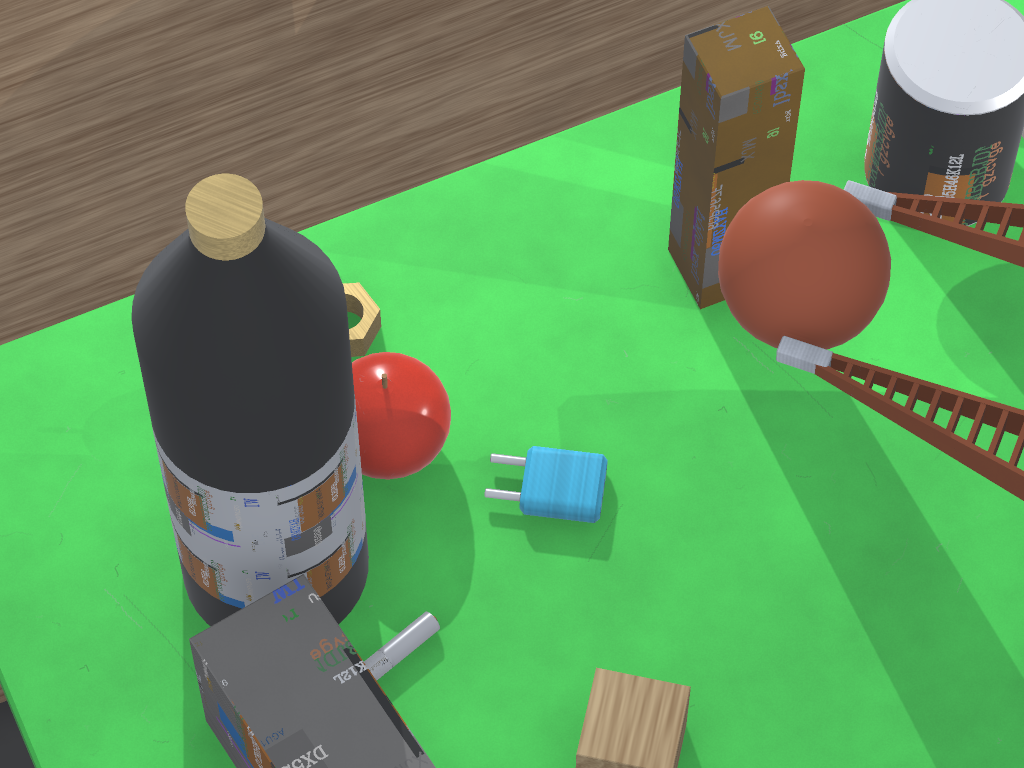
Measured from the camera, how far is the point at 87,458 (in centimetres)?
153.8

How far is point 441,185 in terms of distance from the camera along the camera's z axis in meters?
1.62

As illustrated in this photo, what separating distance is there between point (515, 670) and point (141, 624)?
6.94 inches

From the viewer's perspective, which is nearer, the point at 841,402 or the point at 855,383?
the point at 855,383

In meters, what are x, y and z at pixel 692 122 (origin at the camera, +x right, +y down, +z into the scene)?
(0.083, -0.121, 1.476)

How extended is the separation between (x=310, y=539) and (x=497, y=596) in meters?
0.13

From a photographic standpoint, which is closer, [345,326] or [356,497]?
[345,326]

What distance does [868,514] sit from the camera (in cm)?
152.3

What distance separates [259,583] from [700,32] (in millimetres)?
317

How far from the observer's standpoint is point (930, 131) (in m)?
1.53

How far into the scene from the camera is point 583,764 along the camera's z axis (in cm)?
142.3

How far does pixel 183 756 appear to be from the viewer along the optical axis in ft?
4.79

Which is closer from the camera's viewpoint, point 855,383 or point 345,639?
point 855,383

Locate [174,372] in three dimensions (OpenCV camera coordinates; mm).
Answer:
(-136, -5, 1287)

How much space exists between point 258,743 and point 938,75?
45.6cm

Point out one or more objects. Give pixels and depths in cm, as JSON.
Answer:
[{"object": "bottle", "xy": [252, 406], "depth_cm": 129.0}, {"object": "ball", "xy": [804, 265], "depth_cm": 120.4}]

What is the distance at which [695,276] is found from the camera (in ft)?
5.13

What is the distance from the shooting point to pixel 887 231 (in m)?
1.60
